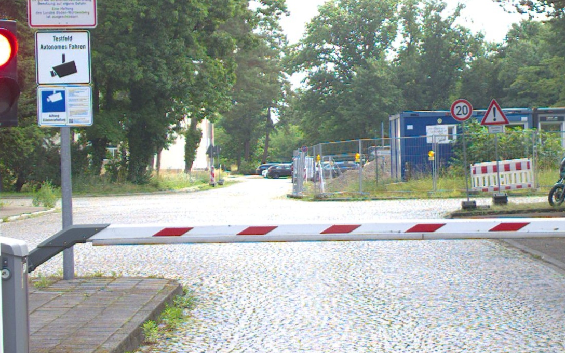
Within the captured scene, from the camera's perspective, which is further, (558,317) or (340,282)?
(340,282)

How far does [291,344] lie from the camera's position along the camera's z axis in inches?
568

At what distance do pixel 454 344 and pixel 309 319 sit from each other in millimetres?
2792

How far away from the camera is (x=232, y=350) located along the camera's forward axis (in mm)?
13899

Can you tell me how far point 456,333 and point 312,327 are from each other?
1.34 meters

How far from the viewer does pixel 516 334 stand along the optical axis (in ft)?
50.8

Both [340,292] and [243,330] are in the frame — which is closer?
[243,330]

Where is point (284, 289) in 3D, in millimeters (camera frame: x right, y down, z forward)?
(26, 1281, 20324)

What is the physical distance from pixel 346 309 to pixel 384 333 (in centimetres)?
271

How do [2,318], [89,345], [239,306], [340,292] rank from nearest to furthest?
[2,318] → [89,345] → [239,306] → [340,292]

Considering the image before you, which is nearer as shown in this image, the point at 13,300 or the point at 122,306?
the point at 13,300

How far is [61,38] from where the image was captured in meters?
19.2

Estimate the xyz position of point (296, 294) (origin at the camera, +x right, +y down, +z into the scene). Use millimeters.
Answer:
(152, 1286, 19587)

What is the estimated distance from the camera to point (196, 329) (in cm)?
1550

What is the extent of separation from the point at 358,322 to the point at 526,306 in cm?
283

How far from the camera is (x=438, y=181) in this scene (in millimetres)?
61300

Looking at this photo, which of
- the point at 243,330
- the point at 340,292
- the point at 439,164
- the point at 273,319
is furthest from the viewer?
the point at 439,164

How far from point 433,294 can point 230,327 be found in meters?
4.90

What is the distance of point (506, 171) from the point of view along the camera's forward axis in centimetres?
5790

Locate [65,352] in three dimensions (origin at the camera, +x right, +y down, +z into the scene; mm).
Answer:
(-1509, 1214, 12404)

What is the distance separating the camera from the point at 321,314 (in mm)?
17356

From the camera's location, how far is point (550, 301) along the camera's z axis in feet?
63.4

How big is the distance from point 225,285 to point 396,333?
18.2ft
